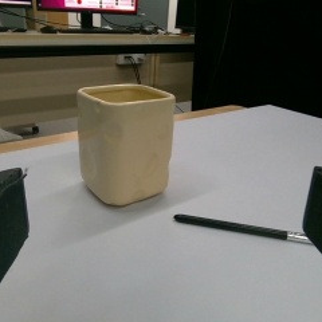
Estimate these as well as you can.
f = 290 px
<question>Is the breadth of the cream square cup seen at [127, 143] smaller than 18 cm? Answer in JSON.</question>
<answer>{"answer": true}</answer>
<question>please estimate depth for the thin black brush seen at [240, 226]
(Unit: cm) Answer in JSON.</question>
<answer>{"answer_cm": 27}</answer>
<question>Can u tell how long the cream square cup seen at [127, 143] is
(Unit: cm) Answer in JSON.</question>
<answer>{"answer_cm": 14}</answer>
